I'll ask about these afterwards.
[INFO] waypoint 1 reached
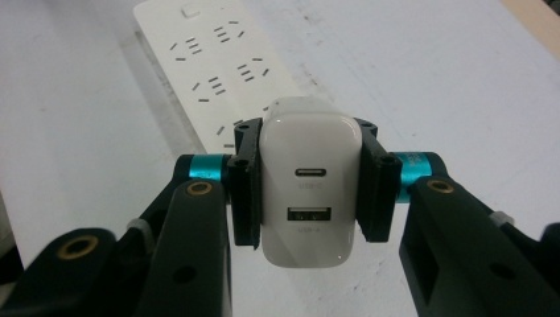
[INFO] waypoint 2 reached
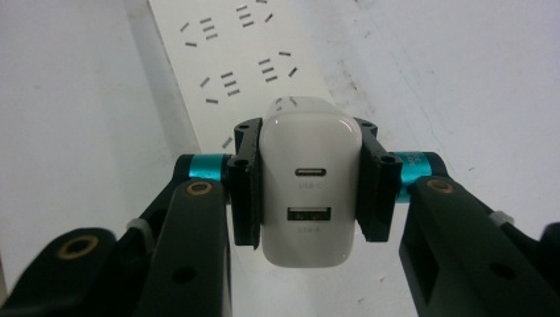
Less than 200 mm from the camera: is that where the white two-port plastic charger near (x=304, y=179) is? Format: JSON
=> {"answer": true}
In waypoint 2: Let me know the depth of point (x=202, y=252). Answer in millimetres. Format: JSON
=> {"answer_mm": 55}
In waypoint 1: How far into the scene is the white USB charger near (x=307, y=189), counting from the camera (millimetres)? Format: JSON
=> {"answer_mm": 97}
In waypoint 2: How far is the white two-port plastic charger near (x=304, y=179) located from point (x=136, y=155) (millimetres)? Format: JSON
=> {"answer_mm": 146}
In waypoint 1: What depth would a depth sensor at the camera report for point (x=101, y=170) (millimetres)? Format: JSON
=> {"answer_mm": 221}
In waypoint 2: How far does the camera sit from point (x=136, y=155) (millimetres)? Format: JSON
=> {"answer_mm": 196}
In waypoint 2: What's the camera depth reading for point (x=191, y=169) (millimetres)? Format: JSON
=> {"answer_mm": 91}
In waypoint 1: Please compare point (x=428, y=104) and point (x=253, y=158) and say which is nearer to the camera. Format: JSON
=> {"answer": "point (x=253, y=158)"}
